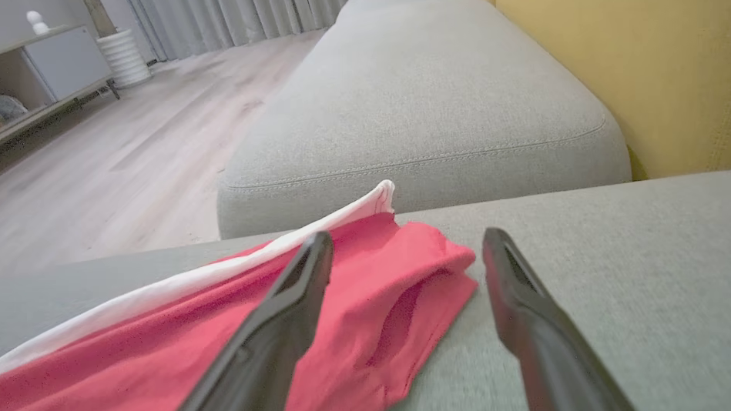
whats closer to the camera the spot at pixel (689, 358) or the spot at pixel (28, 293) Closer: the spot at pixel (689, 358)
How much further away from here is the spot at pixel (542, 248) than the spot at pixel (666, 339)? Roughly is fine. 7 centimeters.
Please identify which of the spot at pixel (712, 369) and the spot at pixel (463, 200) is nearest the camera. The spot at pixel (712, 369), by the look of it.
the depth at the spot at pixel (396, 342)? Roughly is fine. Around 19 centimeters.
